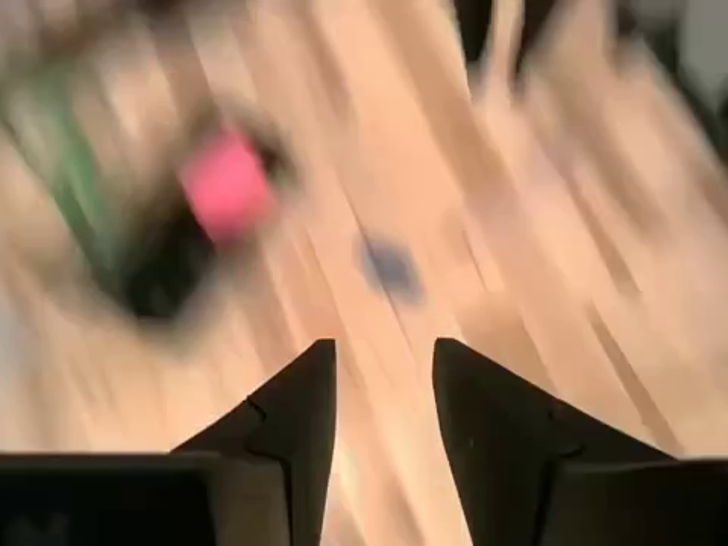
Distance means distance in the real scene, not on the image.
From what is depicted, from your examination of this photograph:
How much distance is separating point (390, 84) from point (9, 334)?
1.439ft

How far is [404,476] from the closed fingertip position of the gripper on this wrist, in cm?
30.0

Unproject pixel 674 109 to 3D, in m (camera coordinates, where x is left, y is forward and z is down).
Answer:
(-0.250, 0.404, -0.131)

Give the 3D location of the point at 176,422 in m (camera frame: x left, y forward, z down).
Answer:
(0.167, 0.427, 0.133)

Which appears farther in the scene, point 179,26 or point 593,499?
point 179,26

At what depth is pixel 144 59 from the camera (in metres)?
0.551

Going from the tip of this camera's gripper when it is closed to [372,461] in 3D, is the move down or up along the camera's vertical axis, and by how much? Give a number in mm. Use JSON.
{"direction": "down", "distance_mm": 128}

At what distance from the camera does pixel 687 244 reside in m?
0.375

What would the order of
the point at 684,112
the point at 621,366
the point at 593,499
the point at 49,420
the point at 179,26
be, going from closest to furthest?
the point at 593,499 < the point at 621,366 < the point at 684,112 < the point at 49,420 < the point at 179,26

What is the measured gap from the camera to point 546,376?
1.223 ft

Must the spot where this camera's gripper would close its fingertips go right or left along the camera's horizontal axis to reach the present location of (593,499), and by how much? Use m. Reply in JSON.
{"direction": "right", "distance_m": 0.018}

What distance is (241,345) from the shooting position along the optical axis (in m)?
0.433

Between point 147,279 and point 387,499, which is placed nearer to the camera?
point 387,499

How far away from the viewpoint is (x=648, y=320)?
0.368m

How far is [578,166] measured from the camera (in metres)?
0.409

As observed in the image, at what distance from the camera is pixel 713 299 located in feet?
1.187

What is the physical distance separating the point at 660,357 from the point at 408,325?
184 mm

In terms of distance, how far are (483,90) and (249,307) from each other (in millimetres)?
287

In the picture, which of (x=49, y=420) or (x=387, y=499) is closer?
(x=387, y=499)

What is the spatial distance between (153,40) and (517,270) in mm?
480

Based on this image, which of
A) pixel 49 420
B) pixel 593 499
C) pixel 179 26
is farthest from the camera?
pixel 179 26

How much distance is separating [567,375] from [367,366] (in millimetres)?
153

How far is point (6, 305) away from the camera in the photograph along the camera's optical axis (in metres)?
0.503

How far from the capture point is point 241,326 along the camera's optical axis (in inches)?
17.23

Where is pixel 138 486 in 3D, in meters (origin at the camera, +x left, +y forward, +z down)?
(0.016, 0.034, 0.015)

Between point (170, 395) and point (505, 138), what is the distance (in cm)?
37.4

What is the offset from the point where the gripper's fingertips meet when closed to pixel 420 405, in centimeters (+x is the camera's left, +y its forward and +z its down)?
(-3.9, 27.8, 8.4)
